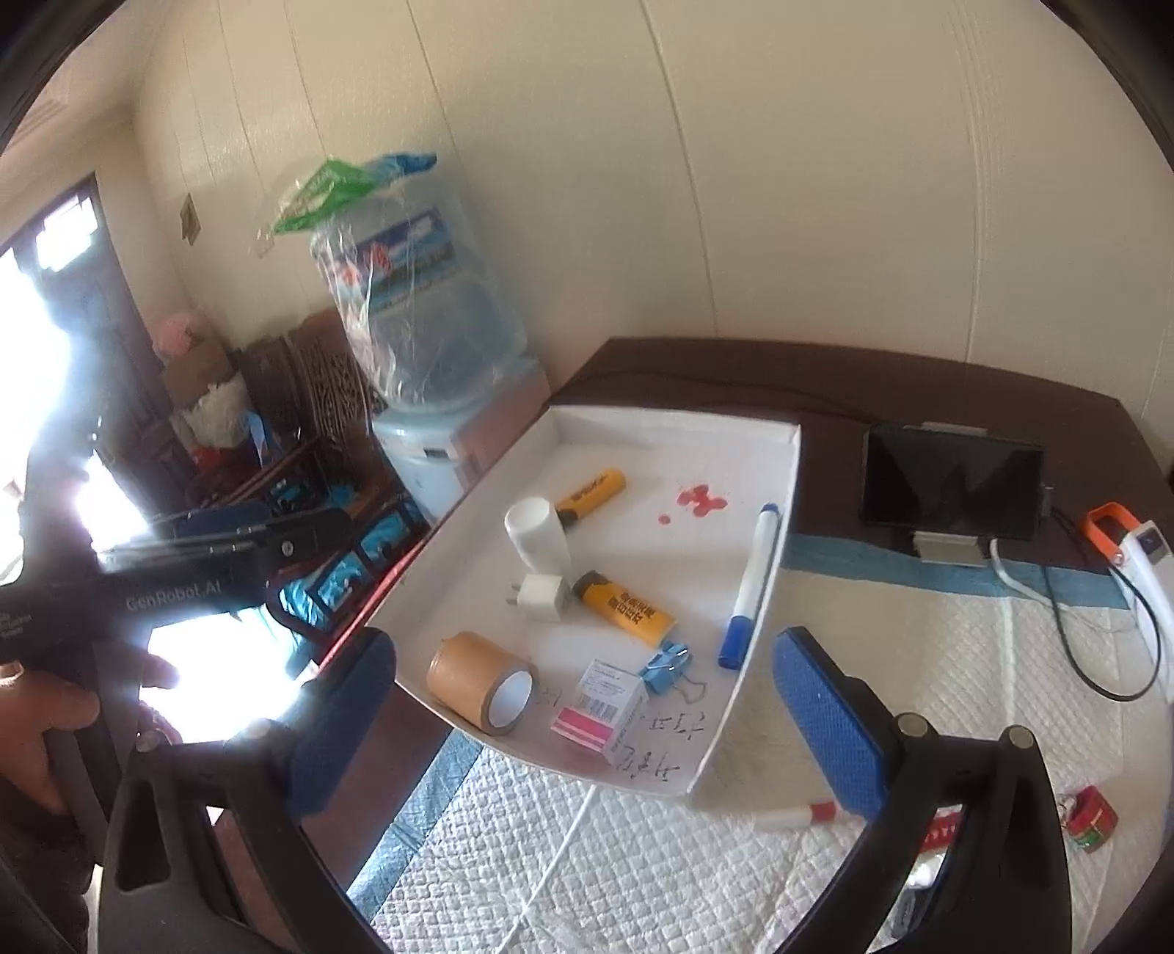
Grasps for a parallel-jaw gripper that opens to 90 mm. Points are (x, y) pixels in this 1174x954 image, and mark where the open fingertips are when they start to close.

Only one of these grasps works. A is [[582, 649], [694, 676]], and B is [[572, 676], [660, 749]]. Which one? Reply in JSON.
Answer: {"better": "B", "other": "slips"}

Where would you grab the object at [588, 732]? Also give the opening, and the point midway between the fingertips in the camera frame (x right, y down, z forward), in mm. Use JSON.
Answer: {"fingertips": [[552, 700], [668, 741]], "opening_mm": 75, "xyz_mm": [13, 129, 235]}

